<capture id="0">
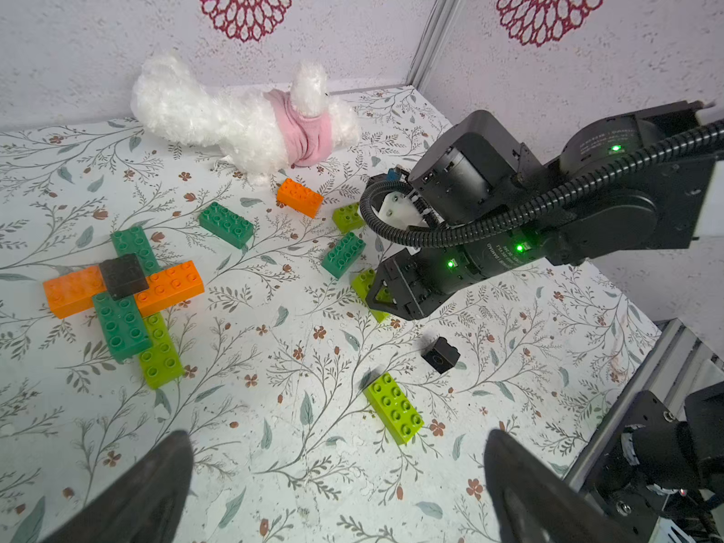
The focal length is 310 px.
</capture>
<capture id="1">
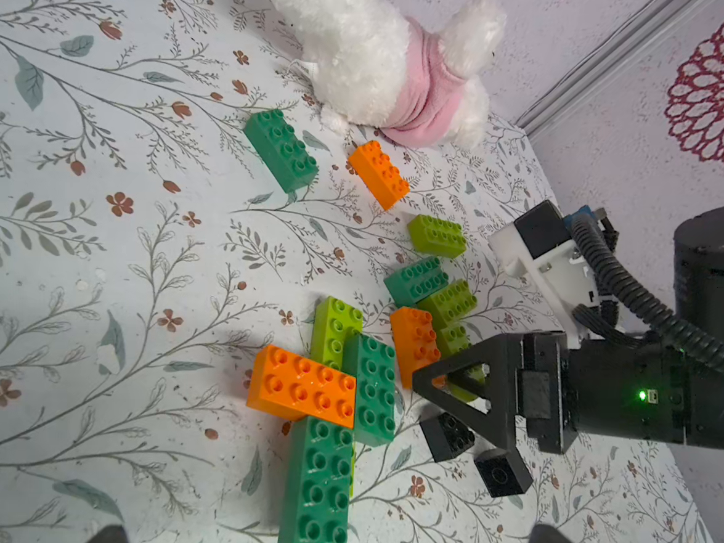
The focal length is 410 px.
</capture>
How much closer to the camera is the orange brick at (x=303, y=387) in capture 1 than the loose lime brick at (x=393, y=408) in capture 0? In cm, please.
9.4 centimetres
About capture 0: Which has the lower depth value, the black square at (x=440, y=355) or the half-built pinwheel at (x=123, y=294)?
the half-built pinwheel
